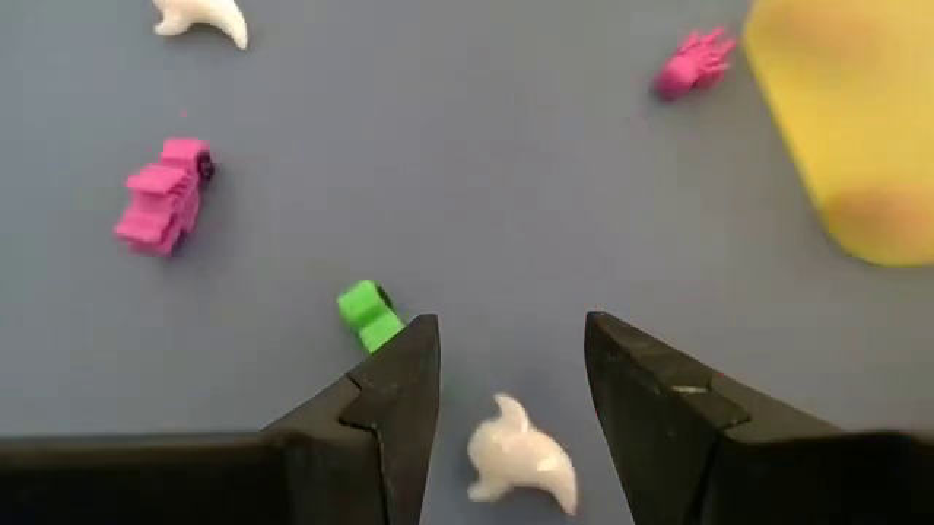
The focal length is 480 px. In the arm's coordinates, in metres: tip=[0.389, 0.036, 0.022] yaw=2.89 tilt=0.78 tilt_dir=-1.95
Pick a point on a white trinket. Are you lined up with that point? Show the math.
White trinket: at (521, 458)
Going straight down, the gripper lands at: (494, 365)
Error right in the picture ~ 0.004 m
Error up in the picture ~ -0.025 m
Picture right, in the arm's axes = (cos(yaw), sin(yaw)) = (cos(2.89), sin(2.89)) = (-0.969, 0.249)
Picture up, in the arm's axes = (-sin(yaw), cos(yaw)) = (-0.249, -0.969)
Move = error right * picture right + error up * picture up = 0.004 * (-0.969, 0.249) + (-0.025) * (-0.249, -0.969) = (0.002, 0.025) m
Goal = tip + move = (0.389, 0.036) + (0.002, 0.025) = (0.391, 0.061) m
Length of the move = sqrt(0.002**2 + 0.025**2) = 0.025 m
Lined up (within 0.02 m)? 0.025 >= 0.02, so no
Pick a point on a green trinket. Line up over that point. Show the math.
Green trinket: at (369, 315)
Going straight down, the gripper lands at: (494, 365)
Error right in the picture ~ -0.034 m
Error up in the picture ~ 0.009 m
Picture right, in the arm's axes = (cos(yaw), sin(yaw)) = (cos(2.89), sin(2.89)) = (-0.969, 0.249)
Picture up, in the arm's axes = (-sin(yaw), cos(yaw)) = (-0.249, -0.969)
Move = error right * picture right + error up * picture up = -0.034 * (-0.969, 0.249) + 0.009 * (-0.249, -0.969) = (0.031, -0.017) m
Goal = tip + move = (0.389, 0.036) + (0.031, -0.017) = (0.420, 0.019) m
Length of the move = sqrt(0.031**2 + (-0.017)**2) = 0.035 m
Lined up before moving (within 0.02 m)? 0.035 >= 0.02, so no
